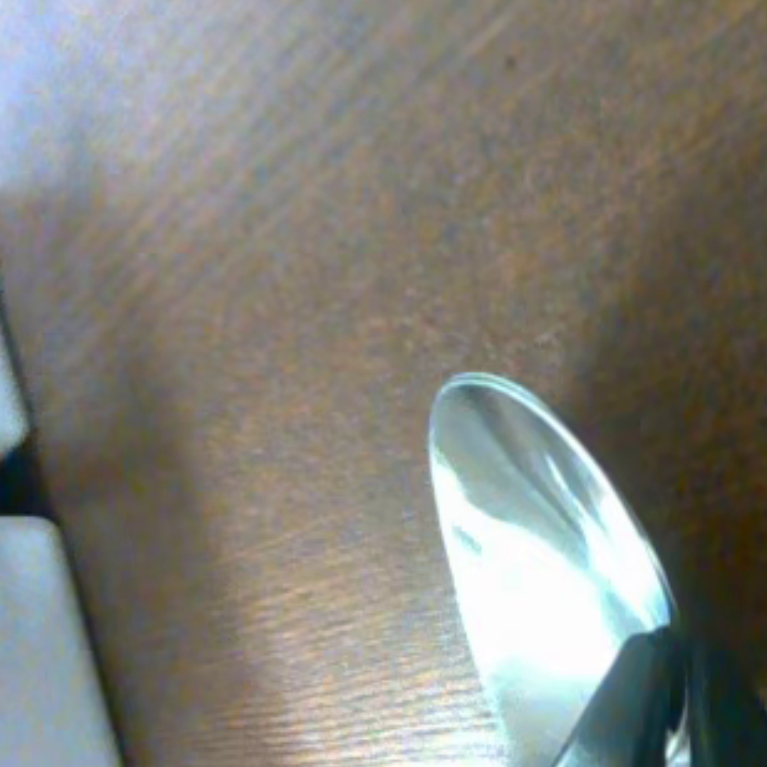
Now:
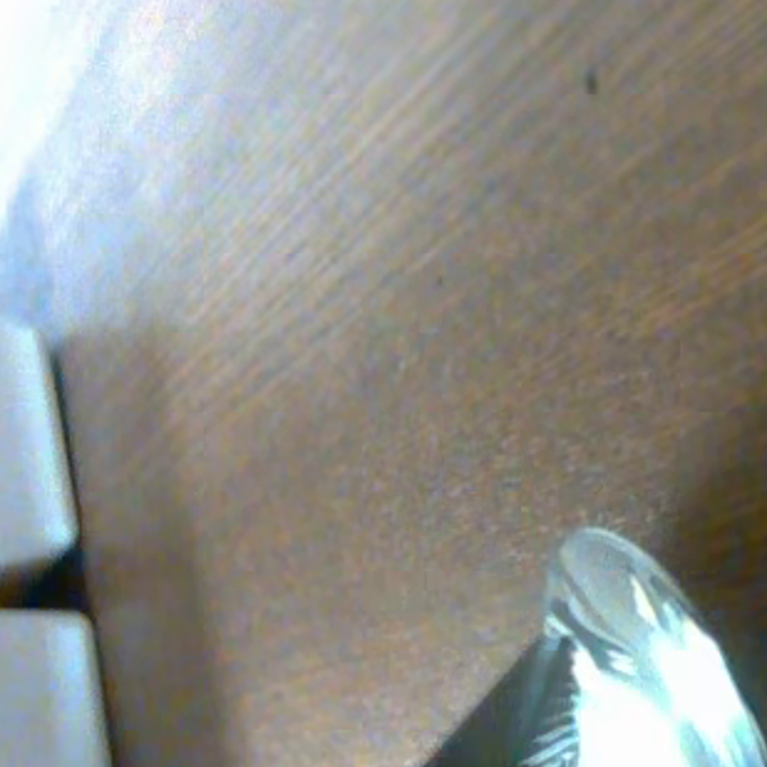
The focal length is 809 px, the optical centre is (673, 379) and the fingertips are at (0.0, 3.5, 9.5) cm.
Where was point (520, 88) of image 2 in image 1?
out of view
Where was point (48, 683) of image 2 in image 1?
[10, 596]
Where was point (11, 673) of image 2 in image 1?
out of view
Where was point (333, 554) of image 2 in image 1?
[371, 428]
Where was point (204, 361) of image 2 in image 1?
[177, 203]
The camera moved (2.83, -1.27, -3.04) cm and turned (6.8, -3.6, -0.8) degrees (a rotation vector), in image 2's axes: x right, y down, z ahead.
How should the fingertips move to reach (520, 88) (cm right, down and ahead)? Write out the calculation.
Match in image 1: out of view, so can't triangulate
Estimated depth ≈ 13.3 cm
Right of the camera = (x − centre x) × depth / focal length = (520 − 673) × 13.3 / 809 = -2.5 cm
Down from the camera = (y − centre y) × depth / focal length = (88 − 379) × 13.3 / 809 = -4.8 cm
From the fingertips = (right, down, depth) − fingertips = (-2.5, -4.8, 13.3) − (0.0, 3.5, 9.5) = (-2.5, -8.3, 3.8) cm
Between the fingers? no
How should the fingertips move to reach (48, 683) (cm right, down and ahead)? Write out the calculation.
Match in image 1: (10, 596)
Lens distortion: small, but the parallax is too slight for a reliable depth
Estimated depth ≈ 23.6 cm
Right of the camera ≈ -18.5 cm
Down from the camera ≈ 9.0 cm
From the fingertips = (right, down, depth) − fingertips = (-18.5, 9.0, 23.6) − (0.0, 3.5, 9.5) = (-18.5, 5.5, 14.1) cm
Between the fingers? no
